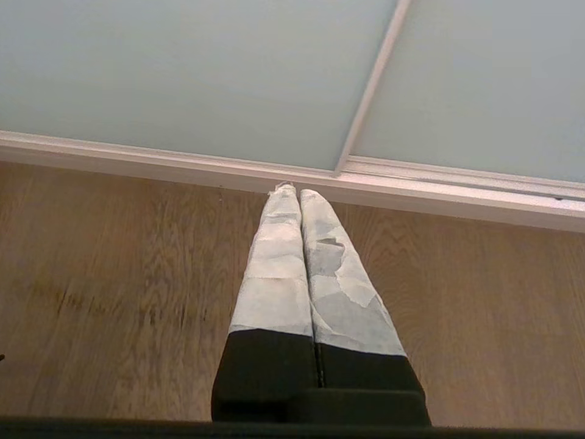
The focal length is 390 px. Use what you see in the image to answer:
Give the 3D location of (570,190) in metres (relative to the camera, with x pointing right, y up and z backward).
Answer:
(0.501, 0.052, -0.751)

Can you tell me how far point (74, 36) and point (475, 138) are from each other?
1.984ft

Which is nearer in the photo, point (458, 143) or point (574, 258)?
point (458, 143)

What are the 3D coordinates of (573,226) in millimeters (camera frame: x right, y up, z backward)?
(565, -14, -839)

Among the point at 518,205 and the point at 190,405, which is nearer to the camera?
the point at 190,405

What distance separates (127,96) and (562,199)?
31.66 inches

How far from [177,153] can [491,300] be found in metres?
0.655

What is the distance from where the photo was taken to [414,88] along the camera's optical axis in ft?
1.811

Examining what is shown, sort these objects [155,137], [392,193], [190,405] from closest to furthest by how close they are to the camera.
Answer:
1. [190,405]
2. [155,137]
3. [392,193]

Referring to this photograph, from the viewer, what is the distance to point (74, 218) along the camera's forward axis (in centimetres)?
73.0

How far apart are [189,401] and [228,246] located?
0.278m

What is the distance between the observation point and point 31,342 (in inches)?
24.73

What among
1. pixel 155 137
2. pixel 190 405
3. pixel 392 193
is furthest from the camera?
pixel 392 193

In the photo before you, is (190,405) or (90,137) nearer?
(190,405)

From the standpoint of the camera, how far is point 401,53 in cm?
50.2

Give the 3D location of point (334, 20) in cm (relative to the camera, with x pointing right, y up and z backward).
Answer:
(4.8, 23.3, -46.6)

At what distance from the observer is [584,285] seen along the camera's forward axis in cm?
80.3

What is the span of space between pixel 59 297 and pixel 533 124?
2.685 ft

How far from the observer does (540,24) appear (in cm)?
46.5

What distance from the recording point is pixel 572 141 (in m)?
0.636

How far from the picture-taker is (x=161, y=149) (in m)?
0.733

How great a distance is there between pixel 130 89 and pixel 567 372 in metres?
0.880

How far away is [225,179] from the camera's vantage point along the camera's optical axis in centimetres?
77.8
